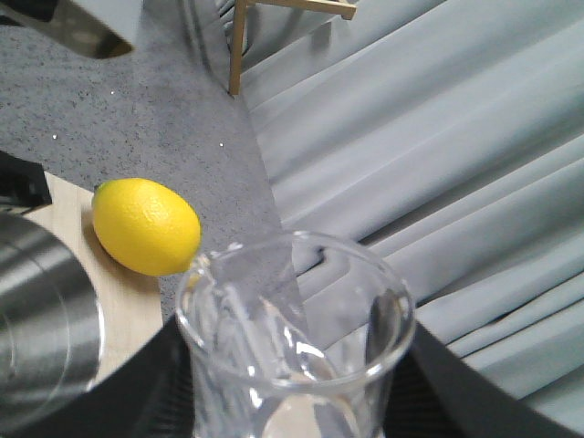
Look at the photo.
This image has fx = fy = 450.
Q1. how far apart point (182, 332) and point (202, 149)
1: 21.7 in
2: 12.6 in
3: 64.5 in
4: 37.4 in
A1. 1

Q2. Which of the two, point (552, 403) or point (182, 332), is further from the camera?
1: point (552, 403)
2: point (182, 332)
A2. 1

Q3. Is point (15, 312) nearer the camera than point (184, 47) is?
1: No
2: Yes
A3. 2

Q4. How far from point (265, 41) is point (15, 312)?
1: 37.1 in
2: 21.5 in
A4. 1

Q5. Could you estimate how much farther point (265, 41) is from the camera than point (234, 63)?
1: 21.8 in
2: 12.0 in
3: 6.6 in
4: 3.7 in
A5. 3

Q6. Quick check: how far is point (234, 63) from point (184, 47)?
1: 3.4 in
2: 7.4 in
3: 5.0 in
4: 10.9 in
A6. 1

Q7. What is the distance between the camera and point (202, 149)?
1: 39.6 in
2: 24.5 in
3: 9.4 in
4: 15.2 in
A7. 2

